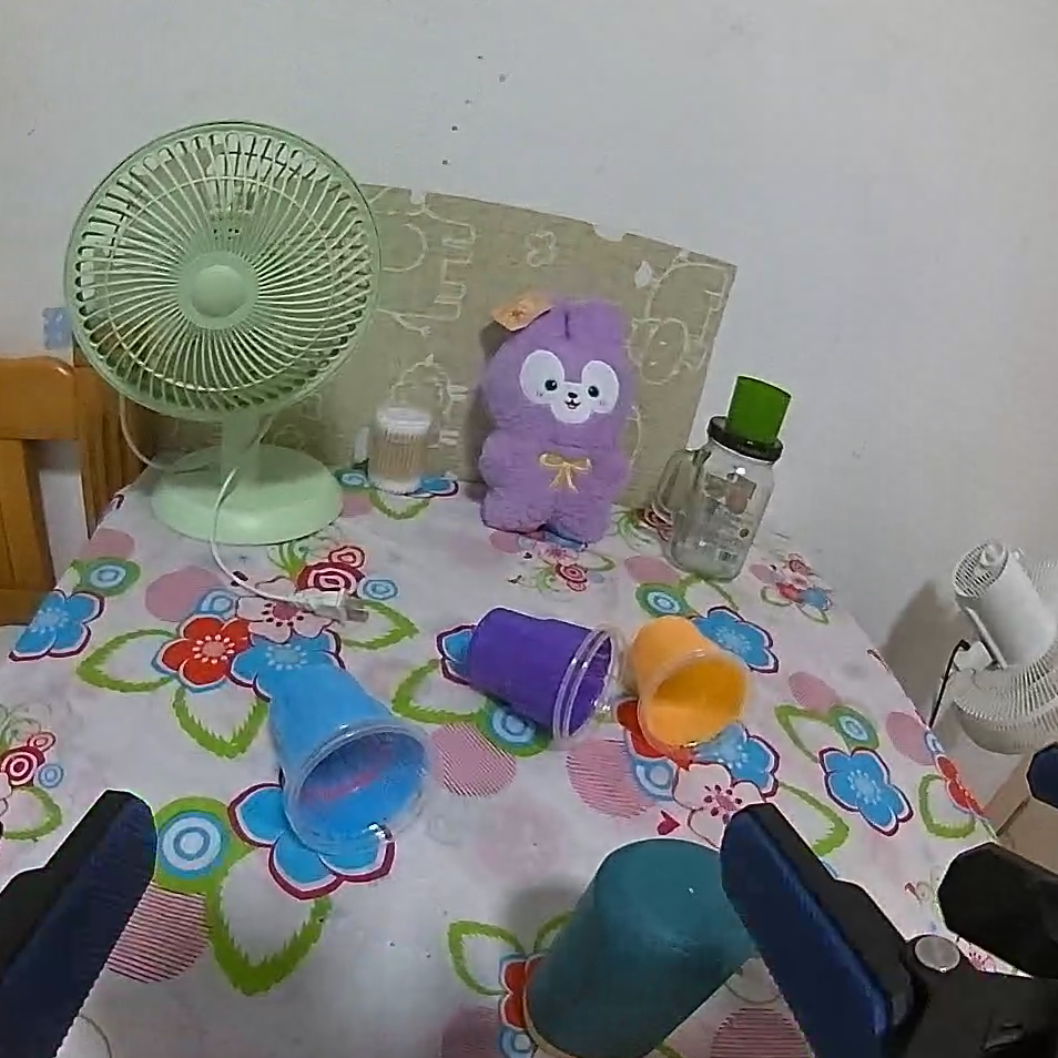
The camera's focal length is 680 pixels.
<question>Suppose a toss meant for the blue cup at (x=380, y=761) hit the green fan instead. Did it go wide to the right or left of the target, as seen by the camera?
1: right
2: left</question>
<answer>2</answer>
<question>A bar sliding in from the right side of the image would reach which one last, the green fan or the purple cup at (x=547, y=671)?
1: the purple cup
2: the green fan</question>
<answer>2</answer>
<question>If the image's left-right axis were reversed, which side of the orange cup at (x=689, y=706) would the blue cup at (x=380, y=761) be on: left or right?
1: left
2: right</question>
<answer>2</answer>
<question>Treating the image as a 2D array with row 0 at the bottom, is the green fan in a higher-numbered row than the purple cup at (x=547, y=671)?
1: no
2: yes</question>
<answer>2</answer>
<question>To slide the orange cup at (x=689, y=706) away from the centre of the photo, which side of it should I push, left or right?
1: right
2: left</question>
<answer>2</answer>
